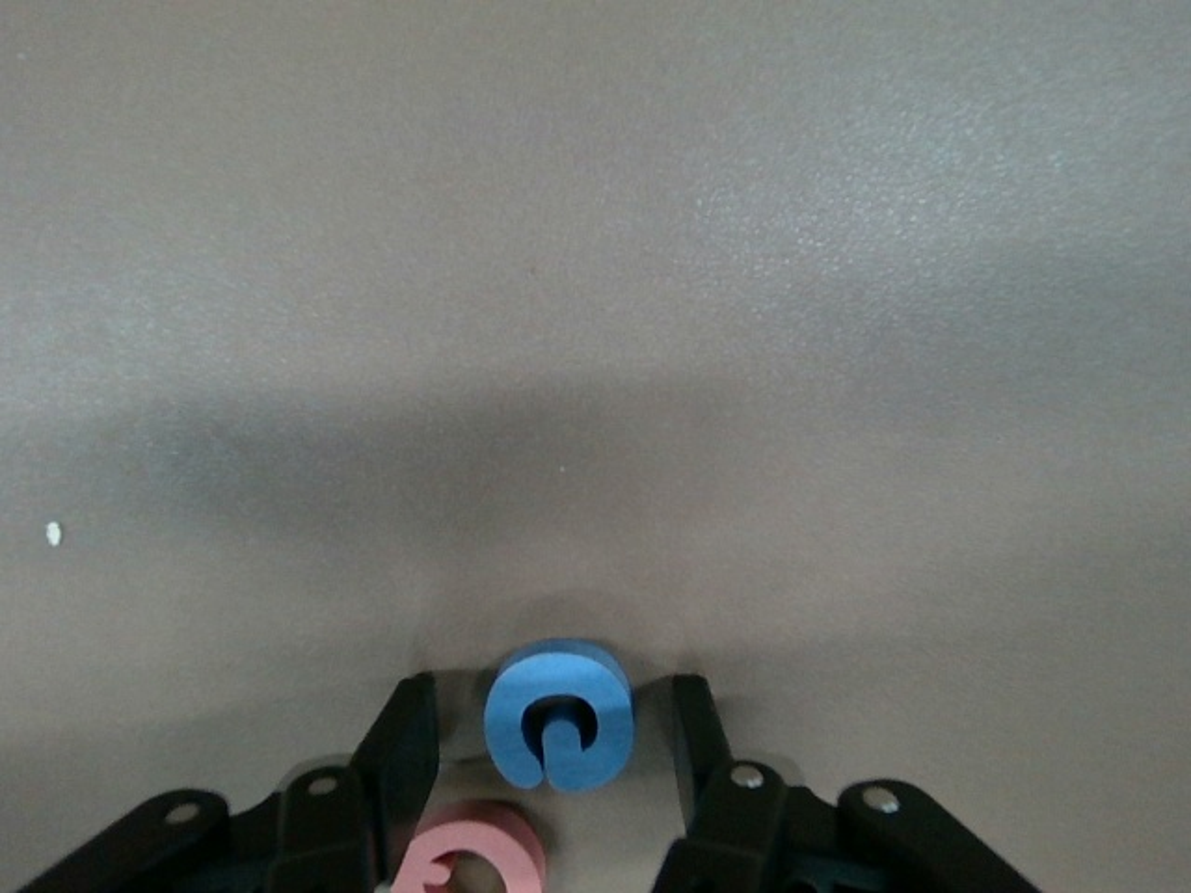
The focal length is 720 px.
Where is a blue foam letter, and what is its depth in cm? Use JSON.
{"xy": [568, 674], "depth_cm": 14.5}
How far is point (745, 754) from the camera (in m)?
0.155
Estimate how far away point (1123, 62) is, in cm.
13.2
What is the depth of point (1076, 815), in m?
0.154
